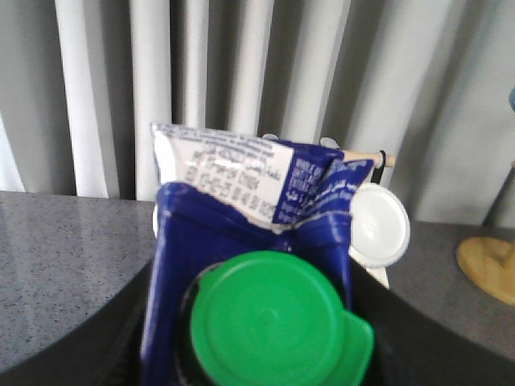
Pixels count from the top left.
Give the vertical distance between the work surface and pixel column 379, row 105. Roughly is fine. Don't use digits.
One hundred eighty-one millimetres.
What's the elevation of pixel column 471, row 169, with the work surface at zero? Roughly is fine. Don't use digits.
Ninety-two millimetres.
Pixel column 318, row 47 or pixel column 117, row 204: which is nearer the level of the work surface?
Pixel column 117, row 204.
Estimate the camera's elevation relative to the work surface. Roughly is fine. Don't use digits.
Three hundred forty-nine millimetres.
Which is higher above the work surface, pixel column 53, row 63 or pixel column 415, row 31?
Pixel column 415, row 31.
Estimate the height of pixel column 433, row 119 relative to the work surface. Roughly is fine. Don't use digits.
One hundred fifty-six millimetres.
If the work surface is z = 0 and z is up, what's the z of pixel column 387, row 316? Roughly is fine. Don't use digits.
Two hundred eighty-eight millimetres.
